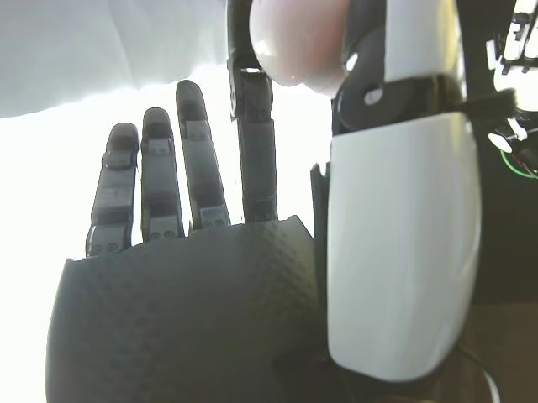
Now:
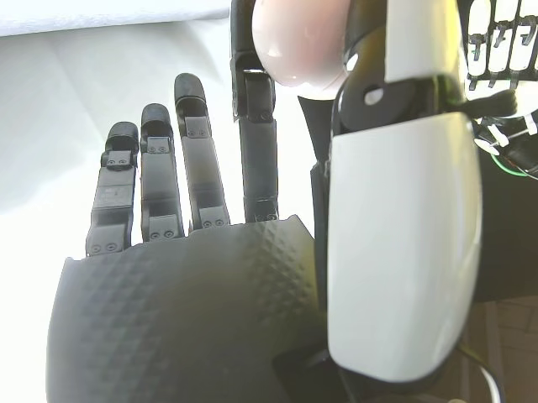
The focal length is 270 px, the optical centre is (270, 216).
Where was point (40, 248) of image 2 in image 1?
[48, 176]
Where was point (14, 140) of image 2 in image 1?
[37, 52]
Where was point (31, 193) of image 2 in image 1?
[46, 114]
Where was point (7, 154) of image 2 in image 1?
[26, 65]
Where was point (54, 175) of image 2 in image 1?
[73, 100]
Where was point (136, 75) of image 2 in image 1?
[171, 13]
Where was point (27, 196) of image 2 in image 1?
[41, 117]
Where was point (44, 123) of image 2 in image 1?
[71, 42]
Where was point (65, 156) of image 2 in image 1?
[87, 82]
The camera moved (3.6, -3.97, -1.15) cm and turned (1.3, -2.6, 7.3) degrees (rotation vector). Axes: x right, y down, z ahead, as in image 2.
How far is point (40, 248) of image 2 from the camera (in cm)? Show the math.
Match in image 1: (48, 176)
Lens distortion: too large to triangulate
Depth ≈ 27.4 cm
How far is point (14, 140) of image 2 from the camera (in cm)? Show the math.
Match in image 1: (37, 52)
Lens distortion: too large to triangulate
Depth ≈ 24.7 cm
